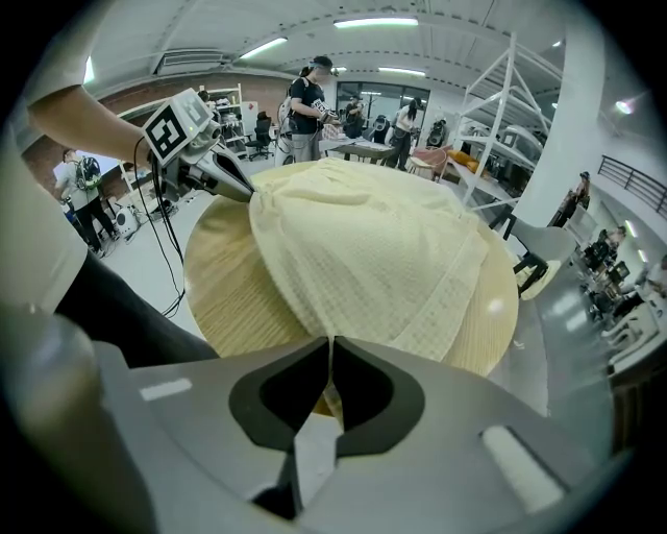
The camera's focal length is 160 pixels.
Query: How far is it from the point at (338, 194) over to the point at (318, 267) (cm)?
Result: 16.1
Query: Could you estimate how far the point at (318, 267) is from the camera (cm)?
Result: 15.6
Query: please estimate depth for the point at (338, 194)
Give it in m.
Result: 0.260
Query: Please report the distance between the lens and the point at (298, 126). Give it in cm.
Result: 122.8
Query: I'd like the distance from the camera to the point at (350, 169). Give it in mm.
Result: 363
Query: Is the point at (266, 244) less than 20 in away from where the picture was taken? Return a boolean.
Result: True
